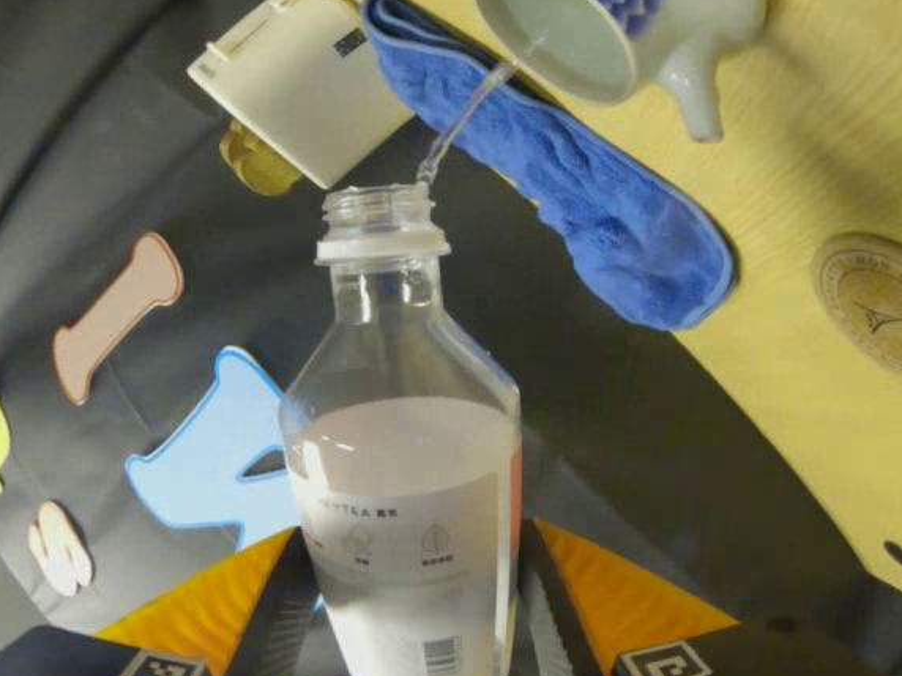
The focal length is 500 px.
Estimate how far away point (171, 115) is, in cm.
49.2
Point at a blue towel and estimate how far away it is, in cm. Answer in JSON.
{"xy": [653, 257], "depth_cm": 32.3}
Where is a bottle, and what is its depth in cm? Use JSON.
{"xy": [401, 423], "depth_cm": 10.3}
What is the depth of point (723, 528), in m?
0.468
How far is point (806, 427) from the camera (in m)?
0.336
